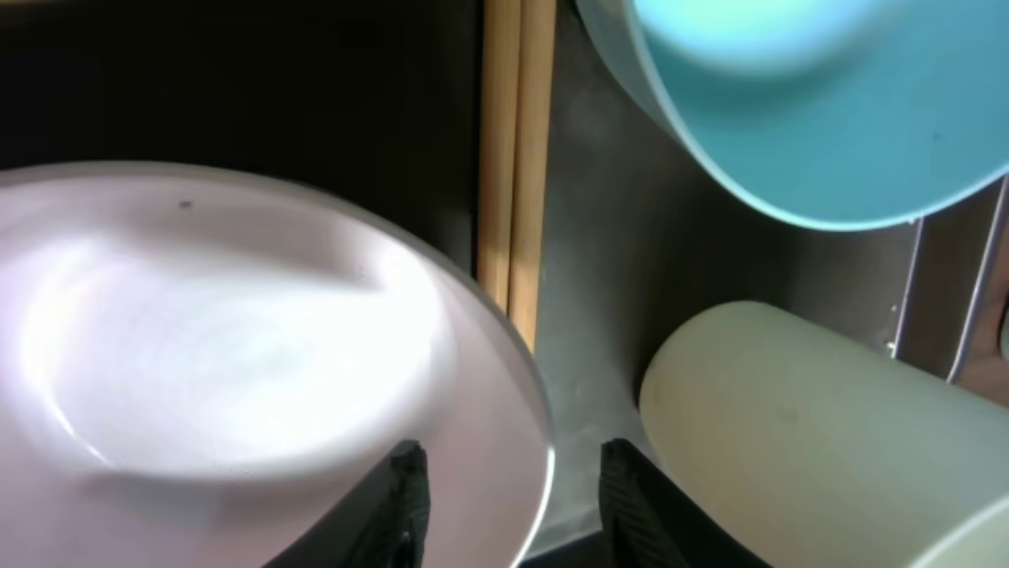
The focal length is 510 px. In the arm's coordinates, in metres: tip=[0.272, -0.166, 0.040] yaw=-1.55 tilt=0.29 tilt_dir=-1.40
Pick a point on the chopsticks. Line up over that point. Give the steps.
Chopsticks: pixel (516, 158)
Where the gripper would land: (471, 384)
Error right in the picture ≈ 0.015 m
Error up in the picture ≈ 0.049 m
Picture right, in the arm's axes = (cos(yaw), sin(yaw)) = (cos(-1.55), sin(-1.55)) = (0.021, -1.000)
Picture up, in the arm's axes = (-sin(yaw), cos(yaw)) = (1.000, 0.021)
Move = error right × picture right + error up × picture up = 0.015 × (0.021, -1.000) + 0.049 × (1.000, 0.021) = (0.049, -0.014) m
Goal = tip + move = (0.272, -0.166) + (0.049, -0.014) = (0.321, -0.180) m
Length of the move = √(0.049² + (-0.014)²) = 0.051 m
Lined up before the move (within 0.02 m)? 0.051 ≥ 0.02, so no
